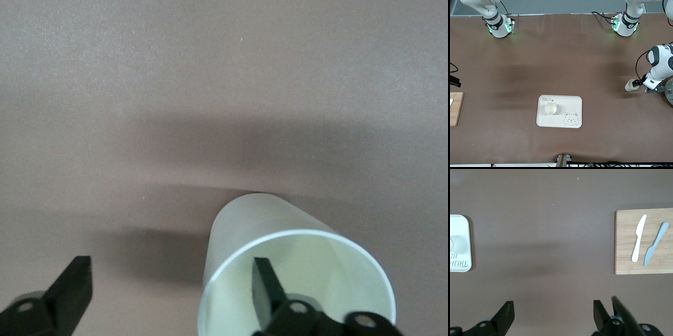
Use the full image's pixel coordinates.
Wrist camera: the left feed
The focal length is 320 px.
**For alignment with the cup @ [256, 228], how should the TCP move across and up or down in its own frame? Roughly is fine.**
Go 38 millimetres to the right and 34 millimetres up.

